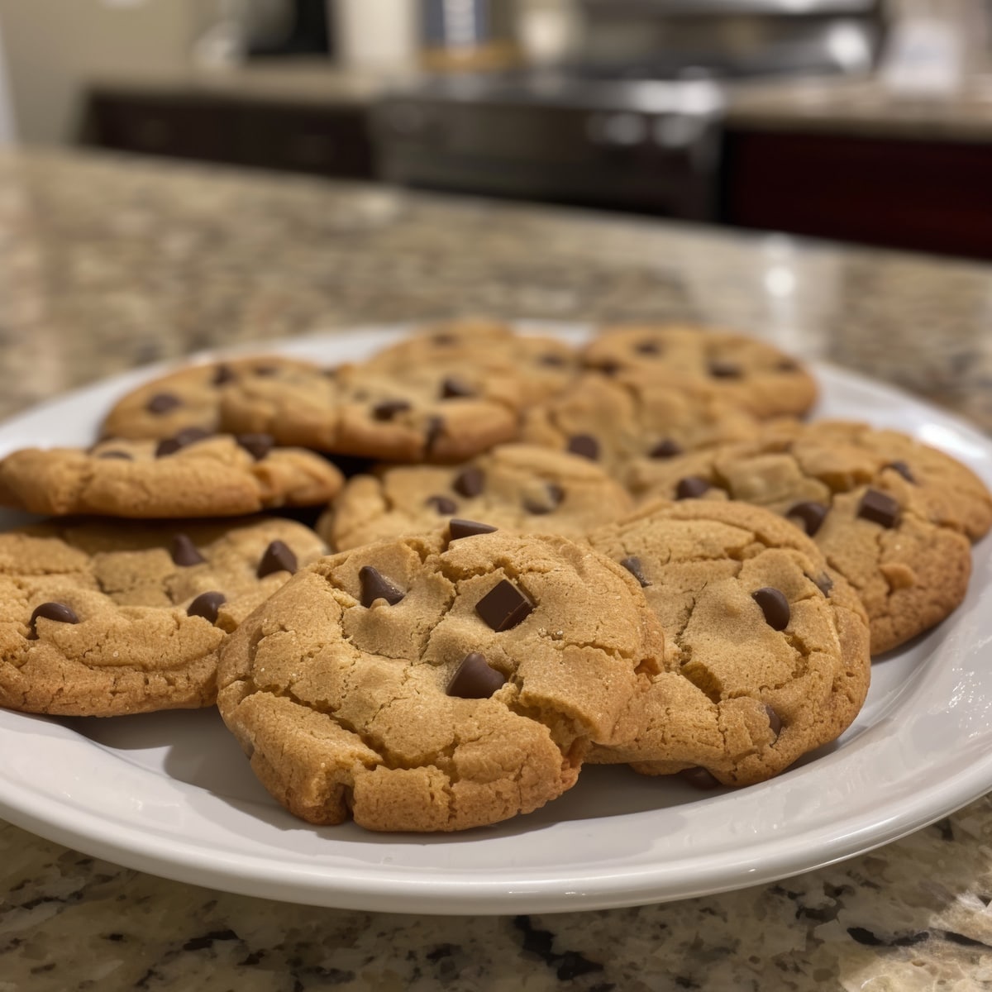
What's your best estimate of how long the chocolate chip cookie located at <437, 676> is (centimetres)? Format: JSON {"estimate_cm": 7.8}
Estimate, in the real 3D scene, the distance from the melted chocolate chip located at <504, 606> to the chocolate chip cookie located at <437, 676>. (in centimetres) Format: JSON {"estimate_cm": 1.8}
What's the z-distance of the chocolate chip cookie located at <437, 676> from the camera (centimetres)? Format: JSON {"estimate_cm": 27.9}
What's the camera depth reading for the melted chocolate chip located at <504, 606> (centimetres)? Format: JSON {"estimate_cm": 28.5}
